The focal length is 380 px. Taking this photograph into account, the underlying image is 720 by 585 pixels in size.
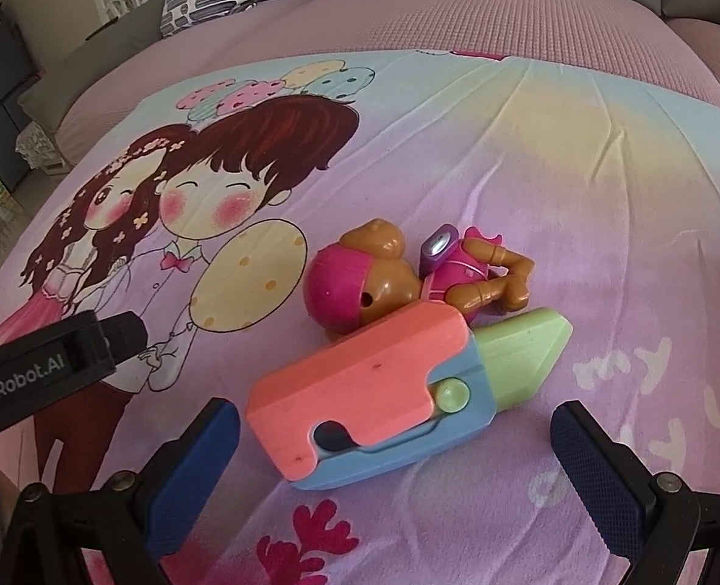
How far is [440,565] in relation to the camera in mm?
91

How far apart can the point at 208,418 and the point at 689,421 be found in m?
0.160

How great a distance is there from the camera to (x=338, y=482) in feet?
0.346

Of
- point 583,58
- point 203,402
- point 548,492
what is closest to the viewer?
point 548,492

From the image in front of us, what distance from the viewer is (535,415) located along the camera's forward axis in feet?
0.365

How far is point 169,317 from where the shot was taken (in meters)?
0.175

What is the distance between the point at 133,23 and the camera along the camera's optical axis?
880mm

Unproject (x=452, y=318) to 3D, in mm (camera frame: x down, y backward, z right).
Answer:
(7, -98, 25)

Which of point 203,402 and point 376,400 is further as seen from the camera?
point 203,402

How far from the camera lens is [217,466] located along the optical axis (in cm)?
9.4

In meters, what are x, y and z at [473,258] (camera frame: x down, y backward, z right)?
(-0.012, -0.128, 0.040)

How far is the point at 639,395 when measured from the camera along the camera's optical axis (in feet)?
0.333

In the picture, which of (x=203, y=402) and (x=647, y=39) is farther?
(x=647, y=39)

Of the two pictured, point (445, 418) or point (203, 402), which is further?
point (203, 402)

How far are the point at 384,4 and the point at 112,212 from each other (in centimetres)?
44.5

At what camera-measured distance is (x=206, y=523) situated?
11.2 cm

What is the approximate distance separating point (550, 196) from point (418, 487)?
13.8 cm

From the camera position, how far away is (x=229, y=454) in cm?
10.2

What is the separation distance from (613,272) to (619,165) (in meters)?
0.074

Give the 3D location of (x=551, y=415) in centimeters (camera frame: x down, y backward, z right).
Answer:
(4.2, -11.0, 6.4)

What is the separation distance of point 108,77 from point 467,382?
1.196 meters

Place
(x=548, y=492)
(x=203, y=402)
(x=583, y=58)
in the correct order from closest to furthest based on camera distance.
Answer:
(x=548, y=492) → (x=203, y=402) → (x=583, y=58)

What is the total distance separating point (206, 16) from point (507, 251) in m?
1.064
